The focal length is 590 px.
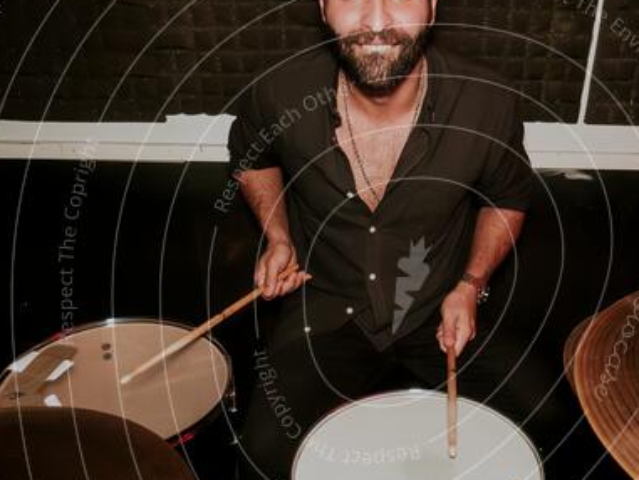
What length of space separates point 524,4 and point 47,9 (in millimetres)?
1775

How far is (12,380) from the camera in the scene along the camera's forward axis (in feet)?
4.75

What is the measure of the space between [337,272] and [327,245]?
3.9 inches

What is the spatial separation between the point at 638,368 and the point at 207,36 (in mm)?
2049

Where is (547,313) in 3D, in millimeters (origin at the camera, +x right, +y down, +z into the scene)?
(794, 254, 1944)

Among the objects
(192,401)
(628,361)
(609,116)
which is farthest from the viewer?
(609,116)

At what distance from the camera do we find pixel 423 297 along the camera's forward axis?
1.74m

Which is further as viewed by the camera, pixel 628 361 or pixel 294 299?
pixel 294 299

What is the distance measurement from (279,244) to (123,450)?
3.11ft

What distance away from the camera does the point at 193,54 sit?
2.51 meters

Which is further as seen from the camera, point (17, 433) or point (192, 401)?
point (192, 401)

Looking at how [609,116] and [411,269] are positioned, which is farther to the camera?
[609,116]

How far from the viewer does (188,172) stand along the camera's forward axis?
2.62 meters

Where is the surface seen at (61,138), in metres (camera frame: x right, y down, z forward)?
(-1.02, -0.38, 2.70)

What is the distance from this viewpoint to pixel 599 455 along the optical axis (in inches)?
64.1

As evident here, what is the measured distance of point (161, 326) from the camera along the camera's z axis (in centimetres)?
161

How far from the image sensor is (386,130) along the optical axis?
6.37ft

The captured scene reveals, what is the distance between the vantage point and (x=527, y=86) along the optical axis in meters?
2.36

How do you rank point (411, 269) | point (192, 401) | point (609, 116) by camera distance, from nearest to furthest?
point (192, 401) → point (411, 269) → point (609, 116)

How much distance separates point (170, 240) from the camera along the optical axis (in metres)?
2.40

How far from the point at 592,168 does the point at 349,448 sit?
1.80 metres

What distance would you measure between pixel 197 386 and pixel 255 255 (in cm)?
88

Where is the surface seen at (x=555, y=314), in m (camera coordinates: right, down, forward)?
(0.82, 0.26, 1.94)
